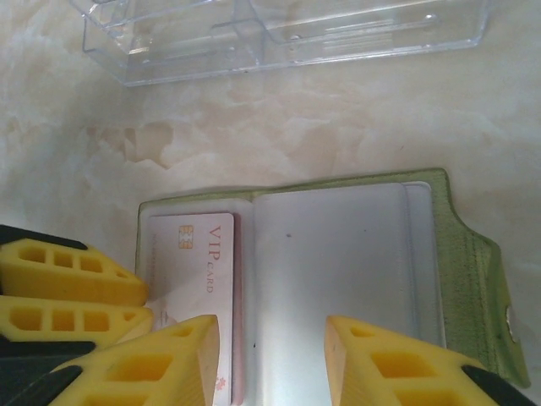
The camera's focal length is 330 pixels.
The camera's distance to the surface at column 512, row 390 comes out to 5.7 cm.
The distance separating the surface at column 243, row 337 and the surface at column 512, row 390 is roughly 10.6 cm.
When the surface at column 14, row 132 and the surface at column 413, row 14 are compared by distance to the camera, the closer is the surface at column 413, row 14.
